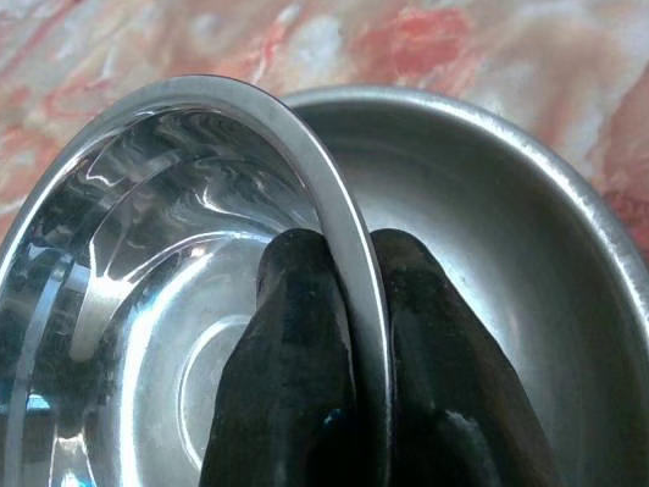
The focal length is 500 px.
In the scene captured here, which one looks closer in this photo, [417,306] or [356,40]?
[417,306]

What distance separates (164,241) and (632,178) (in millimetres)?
137

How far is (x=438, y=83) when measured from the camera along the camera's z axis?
177mm

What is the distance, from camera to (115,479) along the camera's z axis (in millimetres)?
144

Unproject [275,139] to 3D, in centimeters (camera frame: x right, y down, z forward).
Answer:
(-0.9, -1.9, 8.8)

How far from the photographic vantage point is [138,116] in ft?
0.40

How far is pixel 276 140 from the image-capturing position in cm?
8.8

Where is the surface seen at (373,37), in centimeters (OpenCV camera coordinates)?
(2.0, -8.5, 20.0)

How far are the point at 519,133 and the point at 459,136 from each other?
0.59 inches

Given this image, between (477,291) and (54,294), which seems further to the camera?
(54,294)

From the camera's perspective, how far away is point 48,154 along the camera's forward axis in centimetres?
28.5

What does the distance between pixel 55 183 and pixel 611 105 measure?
16.4 centimetres

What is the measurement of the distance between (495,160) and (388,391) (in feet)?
0.28

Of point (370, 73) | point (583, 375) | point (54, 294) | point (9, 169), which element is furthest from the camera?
point (9, 169)

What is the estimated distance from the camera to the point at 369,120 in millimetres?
148

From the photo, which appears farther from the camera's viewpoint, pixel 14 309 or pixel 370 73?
pixel 370 73

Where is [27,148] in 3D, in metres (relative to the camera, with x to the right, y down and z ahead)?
(-0.195, -0.062, 0.304)

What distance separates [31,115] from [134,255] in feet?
0.79

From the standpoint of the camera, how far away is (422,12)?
194 mm

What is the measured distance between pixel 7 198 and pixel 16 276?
0.570 feet

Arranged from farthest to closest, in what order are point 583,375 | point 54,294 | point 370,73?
1. point 370,73
2. point 54,294
3. point 583,375

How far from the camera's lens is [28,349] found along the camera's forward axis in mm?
151

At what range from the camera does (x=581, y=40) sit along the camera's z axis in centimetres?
15.6
